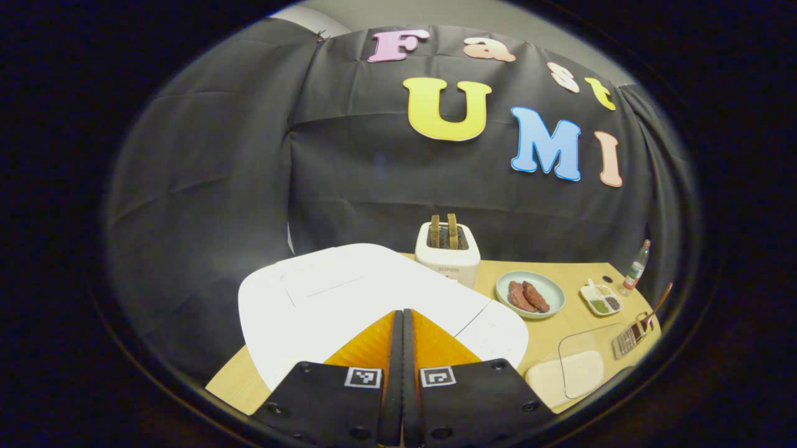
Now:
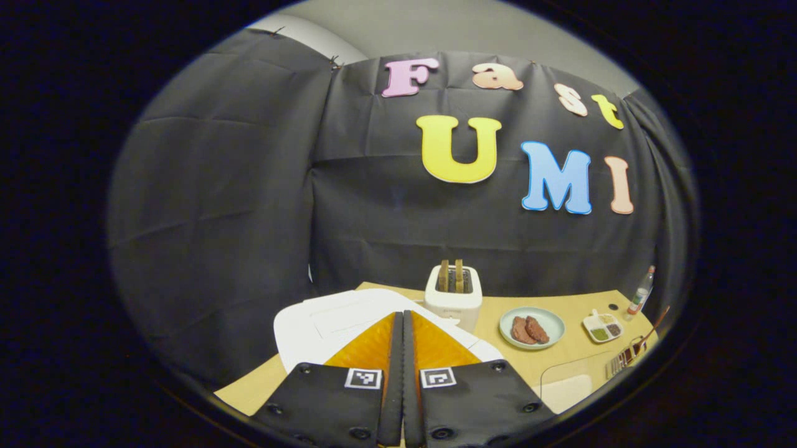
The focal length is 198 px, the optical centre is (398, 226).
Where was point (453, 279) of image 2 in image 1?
[446, 234]
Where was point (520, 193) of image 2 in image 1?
[510, 154]
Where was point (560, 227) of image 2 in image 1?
[549, 191]
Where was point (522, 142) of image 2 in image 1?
[512, 107]
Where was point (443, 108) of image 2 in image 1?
[432, 72]
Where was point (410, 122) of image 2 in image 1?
[396, 83]
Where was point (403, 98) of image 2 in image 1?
[390, 62]
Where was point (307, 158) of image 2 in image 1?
[286, 122]
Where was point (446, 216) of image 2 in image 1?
[433, 175]
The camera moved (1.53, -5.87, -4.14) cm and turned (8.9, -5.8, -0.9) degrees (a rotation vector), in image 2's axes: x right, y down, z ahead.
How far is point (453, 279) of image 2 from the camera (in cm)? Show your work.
Same point in image 1: (446, 234)
Lens distortion: too large to triangulate
Depth by eye: about 49.8 cm
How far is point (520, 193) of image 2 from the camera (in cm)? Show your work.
Same point in image 1: (510, 154)
Lens distortion: too large to triangulate
Depth by eye: about 65.5 cm
